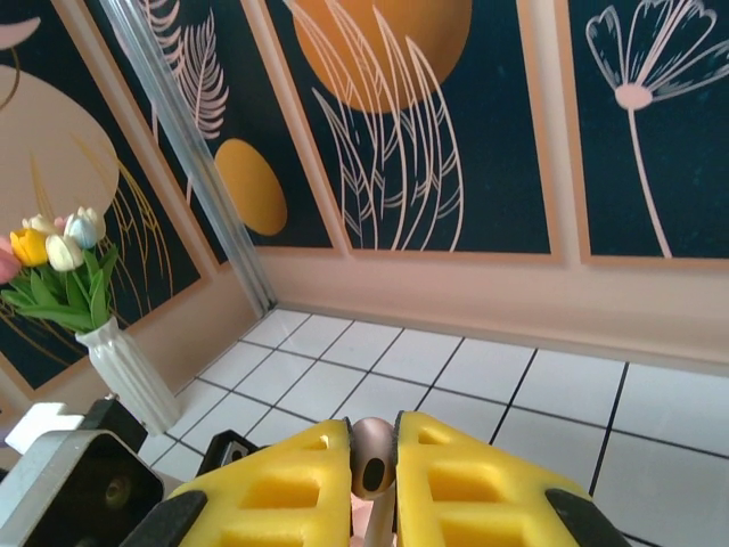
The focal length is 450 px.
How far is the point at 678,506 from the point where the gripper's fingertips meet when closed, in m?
0.393

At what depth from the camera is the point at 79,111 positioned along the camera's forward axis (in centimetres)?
67.2

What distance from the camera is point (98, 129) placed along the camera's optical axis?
69.4 centimetres

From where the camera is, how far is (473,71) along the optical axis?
46.3cm

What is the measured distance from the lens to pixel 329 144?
63.0 cm

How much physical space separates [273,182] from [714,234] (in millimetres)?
591

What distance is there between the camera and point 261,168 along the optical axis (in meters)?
0.743

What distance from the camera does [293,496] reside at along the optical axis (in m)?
0.072

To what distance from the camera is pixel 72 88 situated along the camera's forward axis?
0.664 meters

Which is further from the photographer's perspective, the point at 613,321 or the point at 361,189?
the point at 361,189

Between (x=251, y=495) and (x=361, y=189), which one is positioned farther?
(x=361, y=189)

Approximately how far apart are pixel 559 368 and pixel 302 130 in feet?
1.525

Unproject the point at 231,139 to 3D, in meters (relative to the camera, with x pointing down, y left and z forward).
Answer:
(-0.231, 0.221, 0.747)

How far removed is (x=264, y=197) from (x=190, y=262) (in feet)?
0.618

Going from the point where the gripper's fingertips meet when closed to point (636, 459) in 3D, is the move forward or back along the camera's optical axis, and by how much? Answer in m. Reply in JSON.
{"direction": "forward", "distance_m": 0.307}

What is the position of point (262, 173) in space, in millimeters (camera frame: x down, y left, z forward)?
(-174, 169, 749)

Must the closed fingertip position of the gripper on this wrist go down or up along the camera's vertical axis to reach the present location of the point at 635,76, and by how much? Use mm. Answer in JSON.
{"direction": "up", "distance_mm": 209}

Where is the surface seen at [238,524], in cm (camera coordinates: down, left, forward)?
(3.2, 1.6, 5.7)

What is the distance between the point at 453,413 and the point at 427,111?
13.70 inches

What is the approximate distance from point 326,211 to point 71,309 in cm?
37.0

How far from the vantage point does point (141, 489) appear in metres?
0.150

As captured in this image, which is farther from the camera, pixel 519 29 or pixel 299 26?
pixel 299 26

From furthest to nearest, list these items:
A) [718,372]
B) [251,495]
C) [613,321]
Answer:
[613,321] → [718,372] → [251,495]

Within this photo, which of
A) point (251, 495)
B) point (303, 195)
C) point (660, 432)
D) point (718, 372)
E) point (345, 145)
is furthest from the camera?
point (303, 195)

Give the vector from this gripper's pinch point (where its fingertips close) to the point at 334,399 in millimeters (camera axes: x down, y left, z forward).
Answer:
(126, 42, 504)

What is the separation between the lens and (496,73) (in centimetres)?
45.2

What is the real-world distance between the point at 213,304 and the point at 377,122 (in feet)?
1.619
